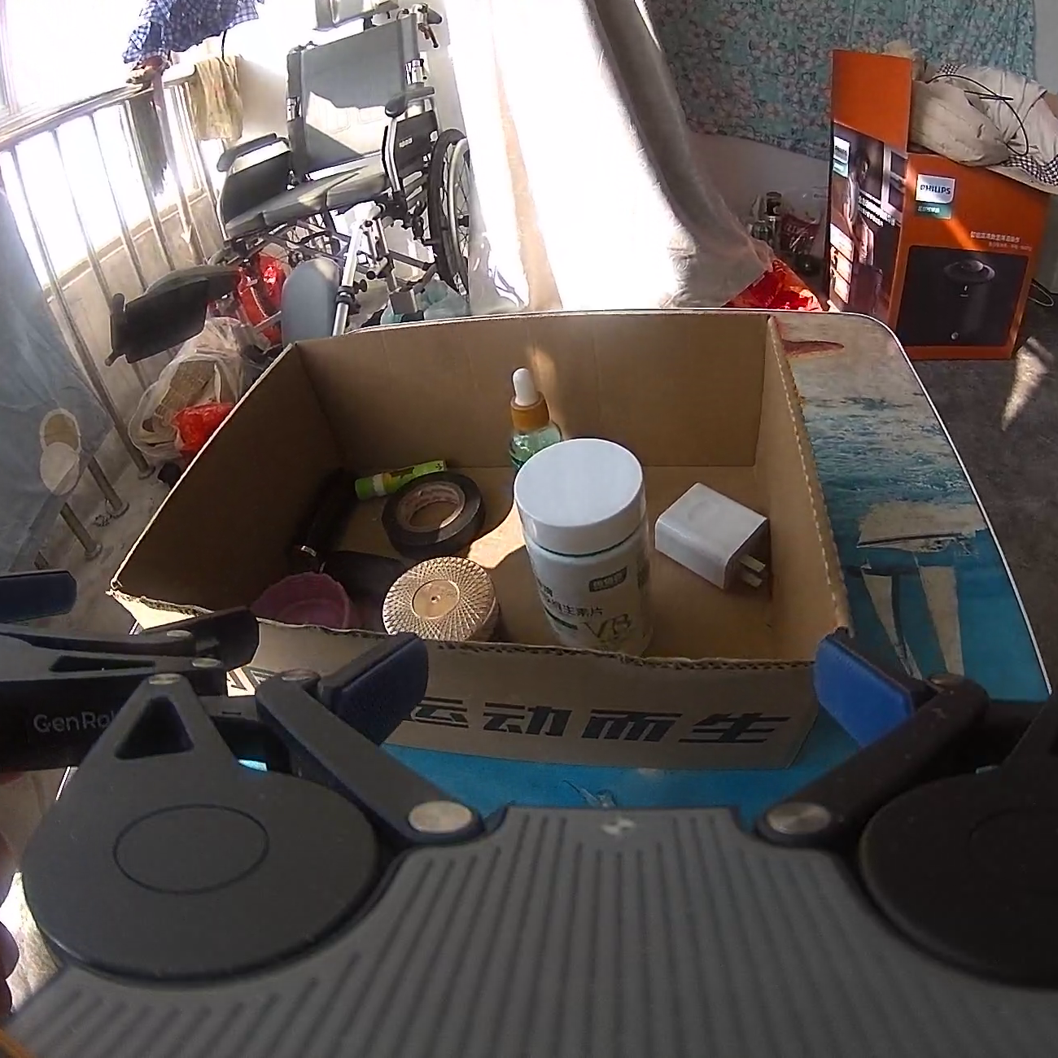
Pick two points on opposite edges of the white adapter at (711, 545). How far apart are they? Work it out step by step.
Physical span ≈ 4.7 cm
Endpoints: (697, 574), (735, 502)
Span in the image = √((735 - 697)² + (574 - 502)²) = 81 px
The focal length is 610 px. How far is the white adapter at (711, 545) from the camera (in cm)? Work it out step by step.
Distance from the camera = focal length · physical span / span in the image = 610 · 4.7 / 81 = 35.4 cm
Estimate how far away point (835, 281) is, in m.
1.591
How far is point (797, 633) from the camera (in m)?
0.243
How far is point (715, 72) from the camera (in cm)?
155.6
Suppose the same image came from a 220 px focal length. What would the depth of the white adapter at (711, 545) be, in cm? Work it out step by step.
Distance from the camera = focal length · physical span / span in the image = 220 · 4.7 / 81 = 12.8 cm
